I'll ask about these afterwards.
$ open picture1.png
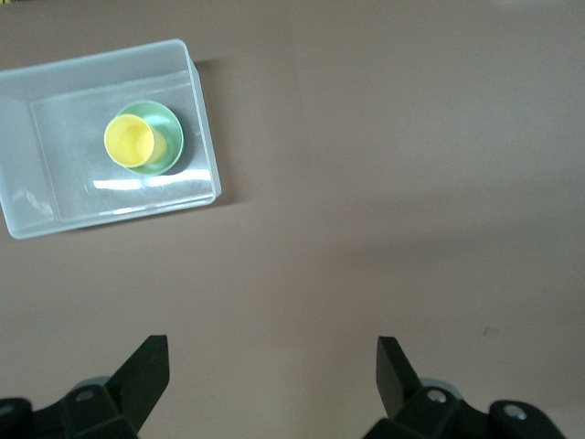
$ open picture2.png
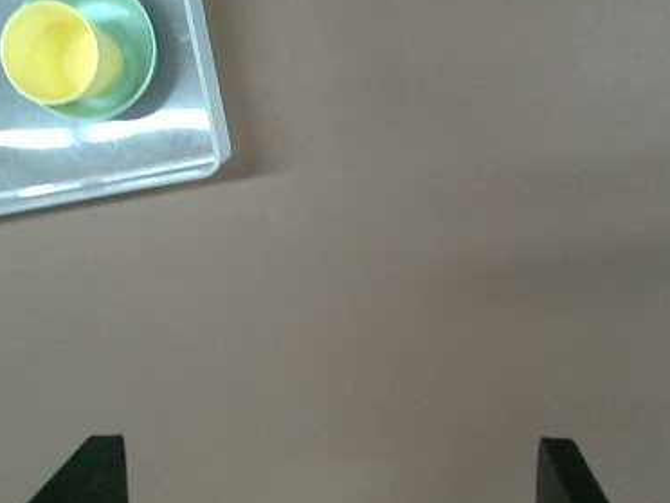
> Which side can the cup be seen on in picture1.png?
left
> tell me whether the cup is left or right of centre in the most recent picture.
left
